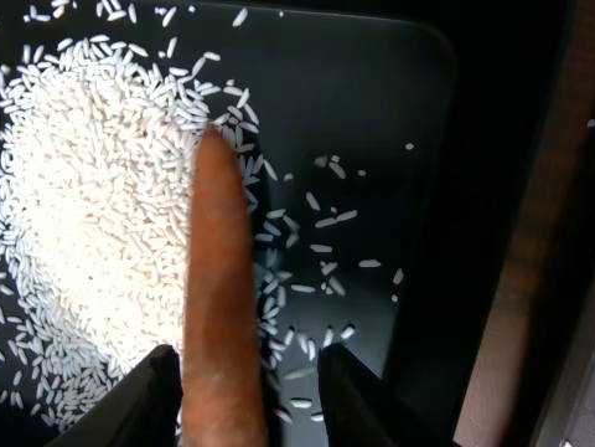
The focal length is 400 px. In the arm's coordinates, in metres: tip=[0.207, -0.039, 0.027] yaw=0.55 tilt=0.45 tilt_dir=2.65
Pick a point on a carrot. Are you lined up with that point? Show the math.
Carrot: at (221, 260)
Where the gripper would land: (262, 331)
Offset right in the image ≈ -0.011 m
Offset up in the image ≈ 0.022 m
Image right, in the arm's axes = (cos(yaw), sin(yaw)) = (cos(0.55), sin(0.55)) = (0.853, 0.523)
Image up, in the arm's axes = (-sin(yaw), cos(yaw)) = (-0.523, 0.853)
Move = offset right × image right + offset up × image up = -0.011 × (0.853, 0.523) + 0.022 × (-0.523, 0.853) = (-0.021, 0.013) m
New position = tip + move = (0.207, -0.039) + (-0.021, 0.013) = (0.186, -0.026) m
Length of the move = √((-0.021)² + 0.013²) = 0.025 m
Lined up (within 0.02 m)? 0.025 ≥ 0.02, so no
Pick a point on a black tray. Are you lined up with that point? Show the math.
Black tray: at (389, 86)
Where the gripper would land: (262, 331)
Offset right in the image ≈ 0.035 m
Offset up in the image ≈ 0.072 m
Image right, in the arm's axes = (cos(yaw), sin(yaw)) = (cos(0.55), sin(0.55)) = (0.853, 0.523)
Image up, in the arm's axes = (-sin(yaw), cos(yaw)) = (-0.523, 0.853)
Move = offset right × image right + offset up × image up = 0.035 × (0.853, 0.523) + 0.072 × (-0.523, 0.853) = (-0.008, 0.080) m
New position = tip + move = (0.207, -0.039) + (-0.008, 0.080) = (0.199, 0.041) m
Length of the move = √((-0.008)² + 0.080²) = 0.080 m
Lined up (within 0.02 m)? 0.080 ≥ 0.02, so no
